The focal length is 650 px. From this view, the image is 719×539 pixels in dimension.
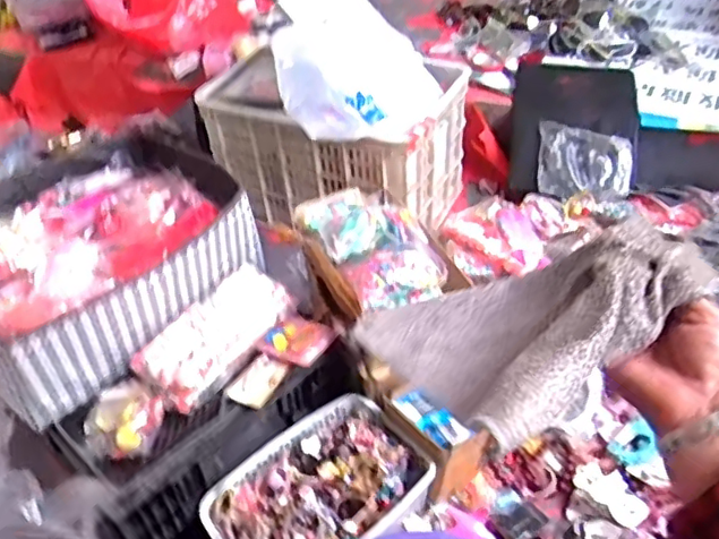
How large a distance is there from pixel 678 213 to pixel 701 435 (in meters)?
1.106

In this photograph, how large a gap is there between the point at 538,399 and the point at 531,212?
3.475 feet

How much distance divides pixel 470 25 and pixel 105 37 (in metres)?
1.037

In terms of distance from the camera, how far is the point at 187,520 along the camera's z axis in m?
0.887

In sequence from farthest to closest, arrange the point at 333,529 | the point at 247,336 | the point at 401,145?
1. the point at 401,145
2. the point at 247,336
3. the point at 333,529

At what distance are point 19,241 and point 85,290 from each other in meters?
0.133

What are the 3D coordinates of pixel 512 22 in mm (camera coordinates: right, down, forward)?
(439, -710, 1867)

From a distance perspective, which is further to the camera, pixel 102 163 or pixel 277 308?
pixel 102 163

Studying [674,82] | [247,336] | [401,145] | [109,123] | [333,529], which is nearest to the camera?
[333,529]

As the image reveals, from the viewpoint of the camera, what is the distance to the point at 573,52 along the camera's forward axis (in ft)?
5.824

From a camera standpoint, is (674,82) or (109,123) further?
(109,123)

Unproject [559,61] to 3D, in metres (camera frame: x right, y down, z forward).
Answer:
(0.551, -0.571, 1.786)

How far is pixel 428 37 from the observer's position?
6.009 feet

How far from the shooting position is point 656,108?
1.556m

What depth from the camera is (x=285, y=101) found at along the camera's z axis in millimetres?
1216

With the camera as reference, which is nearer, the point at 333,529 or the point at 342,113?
the point at 333,529

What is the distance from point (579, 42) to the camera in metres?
1.776

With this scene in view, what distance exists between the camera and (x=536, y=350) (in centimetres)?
40.3

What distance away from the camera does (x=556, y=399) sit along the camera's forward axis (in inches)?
14.06

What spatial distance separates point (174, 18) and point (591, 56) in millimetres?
1108

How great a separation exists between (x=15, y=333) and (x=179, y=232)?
26.1 cm

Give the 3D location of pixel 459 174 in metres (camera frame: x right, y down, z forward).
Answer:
(0.245, -0.233, 1.605)

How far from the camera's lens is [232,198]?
3.337 feet
